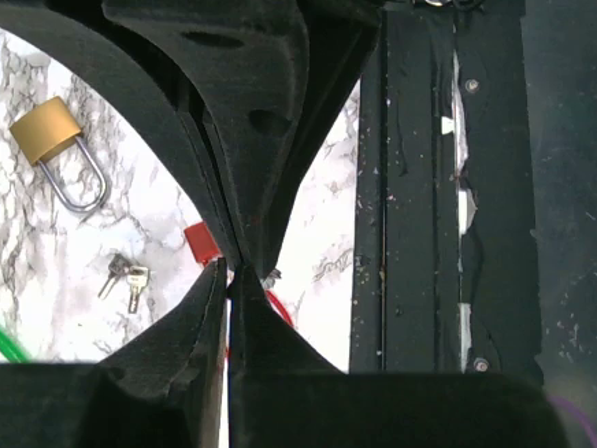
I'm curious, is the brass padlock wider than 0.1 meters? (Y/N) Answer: N
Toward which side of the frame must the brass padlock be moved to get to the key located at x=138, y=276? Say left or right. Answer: Right
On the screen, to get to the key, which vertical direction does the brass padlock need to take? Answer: Down
